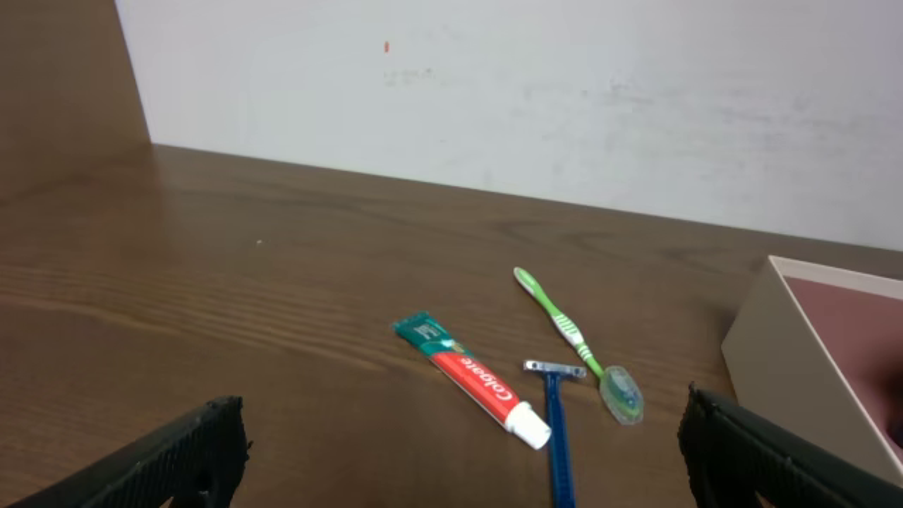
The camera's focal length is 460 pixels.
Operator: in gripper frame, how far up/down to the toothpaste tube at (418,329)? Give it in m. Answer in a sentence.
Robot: The gripper's vertical error to the toothpaste tube at (418,329), expressed in its own frame, is 0.135 metres down.
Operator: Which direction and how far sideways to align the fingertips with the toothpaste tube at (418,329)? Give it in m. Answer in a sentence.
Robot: Laterally, the toothpaste tube at (418,329) lies away from the gripper tips by 0.029 metres to the left.
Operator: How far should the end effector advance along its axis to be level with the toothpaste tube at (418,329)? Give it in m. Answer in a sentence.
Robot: Ignoring sideways offset, the toothpaste tube at (418,329) is ahead of the fingertips along the gripper's axis by 0.221 metres.
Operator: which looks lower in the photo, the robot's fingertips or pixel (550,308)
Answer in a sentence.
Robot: In the photo, the robot's fingertips appear lower than pixel (550,308).
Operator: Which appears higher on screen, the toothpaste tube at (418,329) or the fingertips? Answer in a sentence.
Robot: The toothpaste tube at (418,329) is higher in the photo.
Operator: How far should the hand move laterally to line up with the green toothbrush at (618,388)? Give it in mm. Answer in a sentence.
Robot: With respect to the gripper tips, the lateral displacement of the green toothbrush at (618,388) is 112 millimetres to the right.
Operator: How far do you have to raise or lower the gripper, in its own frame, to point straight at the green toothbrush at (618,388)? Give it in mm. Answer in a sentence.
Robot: In gripper coordinates, the vertical correction needed to align with the green toothbrush at (618,388) is 148 millimetres down.
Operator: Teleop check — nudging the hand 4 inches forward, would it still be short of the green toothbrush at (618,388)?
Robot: yes
